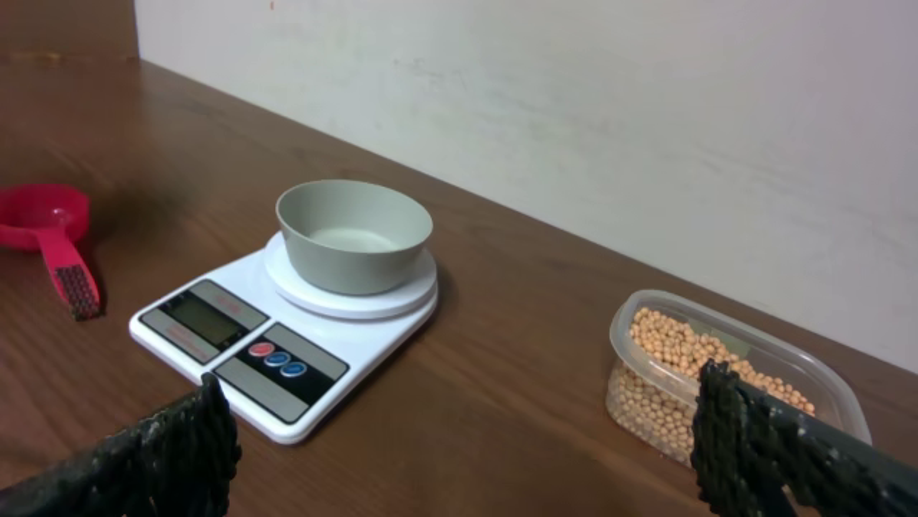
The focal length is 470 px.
the bowl at x=355, y=227 distance from fingertips (cm) ... 33.8
the scale at x=291, y=339 distance from fingertips (cm) ... 25.3
